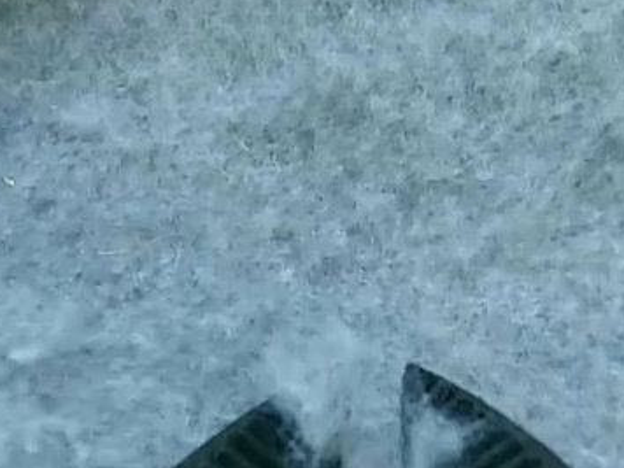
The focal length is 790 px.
The camera sees the point at (x=588, y=39) at a depth of 12.9 centimetres.
In this image, the depth of the point at (x=63, y=344) is roughly 14.9 centimetres.
From the lens, the point at (x=397, y=325) is about 13.3 centimetres away.
